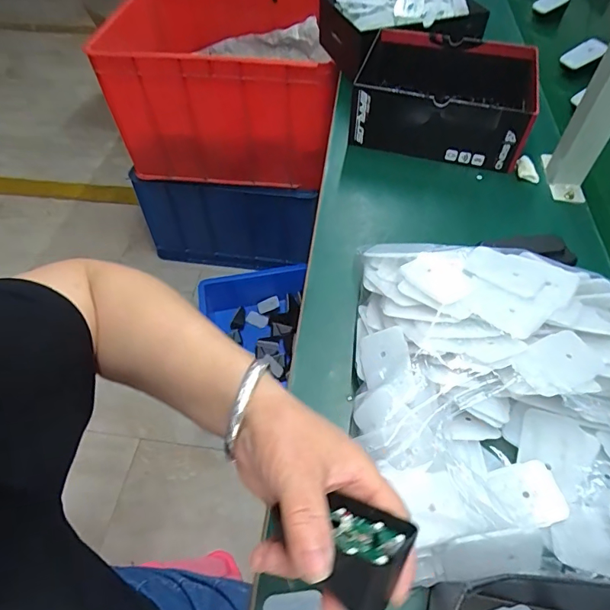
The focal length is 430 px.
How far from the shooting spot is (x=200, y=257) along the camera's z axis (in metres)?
1.41

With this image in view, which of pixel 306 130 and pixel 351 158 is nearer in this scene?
pixel 351 158

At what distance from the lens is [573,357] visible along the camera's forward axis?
0.34 m

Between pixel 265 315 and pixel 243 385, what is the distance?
3.387ft

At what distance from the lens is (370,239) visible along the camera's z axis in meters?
0.51

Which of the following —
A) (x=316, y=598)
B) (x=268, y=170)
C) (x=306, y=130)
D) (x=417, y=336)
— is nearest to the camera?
(x=316, y=598)

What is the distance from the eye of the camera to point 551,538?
313mm

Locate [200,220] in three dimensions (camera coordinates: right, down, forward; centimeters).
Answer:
(-31.6, -25.4, 128.5)

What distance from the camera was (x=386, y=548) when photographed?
0.20 m

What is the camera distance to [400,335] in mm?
370

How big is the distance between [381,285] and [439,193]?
23.7cm

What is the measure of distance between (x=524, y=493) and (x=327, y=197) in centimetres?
37.8

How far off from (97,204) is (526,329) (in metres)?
1.66

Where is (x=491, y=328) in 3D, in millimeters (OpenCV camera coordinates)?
(159, 20, 363)

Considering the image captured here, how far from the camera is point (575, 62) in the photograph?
2.335 feet

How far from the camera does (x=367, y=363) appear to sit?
0.38 metres

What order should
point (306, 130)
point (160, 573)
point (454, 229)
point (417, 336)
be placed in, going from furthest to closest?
point (306, 130), point (454, 229), point (160, 573), point (417, 336)

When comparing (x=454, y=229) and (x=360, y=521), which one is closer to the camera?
(x=360, y=521)

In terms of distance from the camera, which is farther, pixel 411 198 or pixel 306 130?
pixel 306 130

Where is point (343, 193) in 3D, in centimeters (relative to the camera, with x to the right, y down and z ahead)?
(5.1, -14.7, 56.0)

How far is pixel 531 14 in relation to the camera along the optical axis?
883 mm

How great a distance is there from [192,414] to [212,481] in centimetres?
83.2

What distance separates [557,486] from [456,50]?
59.9 centimetres
